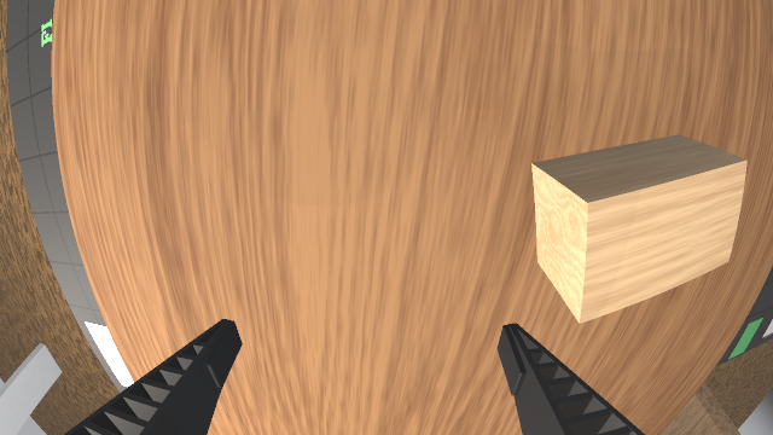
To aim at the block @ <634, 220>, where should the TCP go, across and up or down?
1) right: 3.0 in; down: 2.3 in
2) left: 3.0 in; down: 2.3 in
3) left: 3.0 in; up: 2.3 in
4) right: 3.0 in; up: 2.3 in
4
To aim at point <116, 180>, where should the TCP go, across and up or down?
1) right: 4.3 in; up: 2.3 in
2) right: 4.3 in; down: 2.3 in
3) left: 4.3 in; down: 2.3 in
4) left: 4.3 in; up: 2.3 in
4
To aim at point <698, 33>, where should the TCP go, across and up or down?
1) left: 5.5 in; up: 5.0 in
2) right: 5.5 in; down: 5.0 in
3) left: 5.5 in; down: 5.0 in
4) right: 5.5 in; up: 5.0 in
4
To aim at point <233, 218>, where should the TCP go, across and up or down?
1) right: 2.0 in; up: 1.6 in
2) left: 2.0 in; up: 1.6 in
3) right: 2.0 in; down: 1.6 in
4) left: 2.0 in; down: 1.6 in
2
